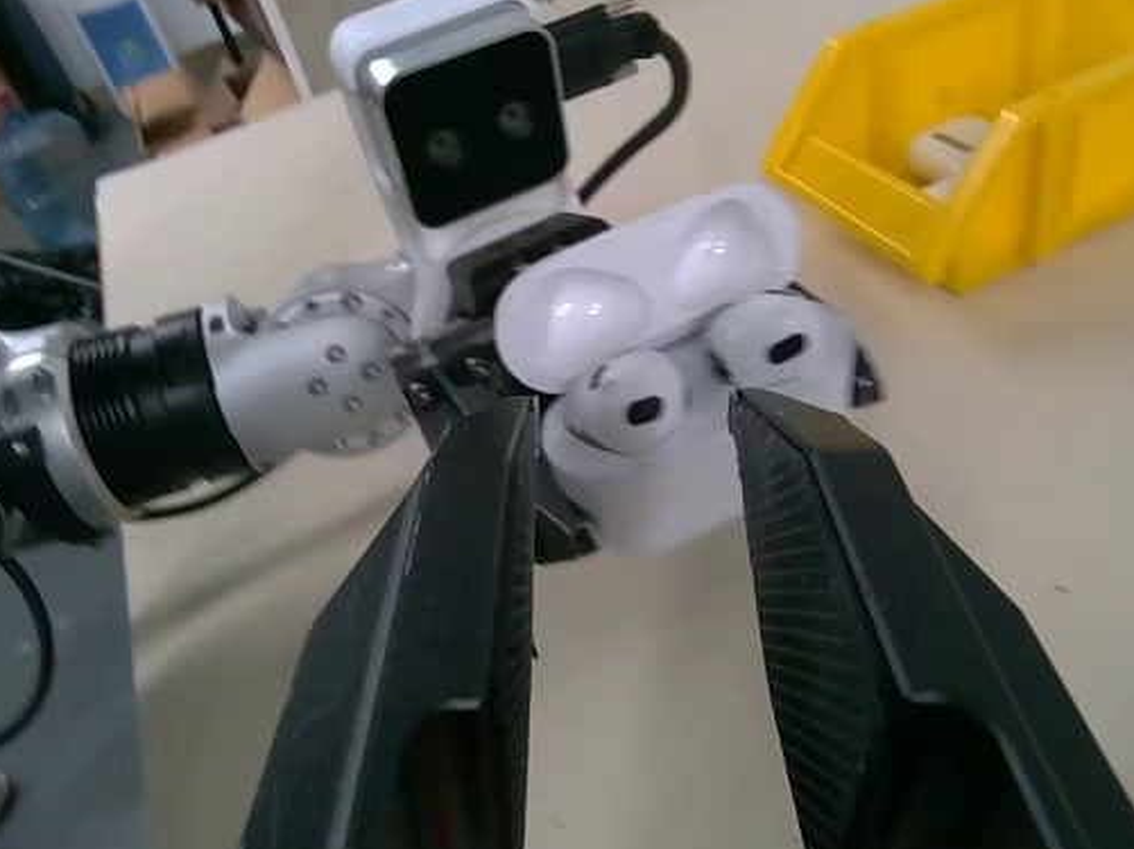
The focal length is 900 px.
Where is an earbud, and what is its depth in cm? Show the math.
Position in the image: (625, 410)
Edge pixels: (584, 443), (676, 366)
Apparent size = √((676 − 584)² + (443 − 366)²) = 120 px
Real size ≈ 2.0 cm
Distance from the camera = focal length × real size ÷ apparent size = 900 × 2.0 ÷ 120 = 15.0 cm
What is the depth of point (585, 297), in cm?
14.6
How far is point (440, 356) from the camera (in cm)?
20.1
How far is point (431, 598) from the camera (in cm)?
6.4
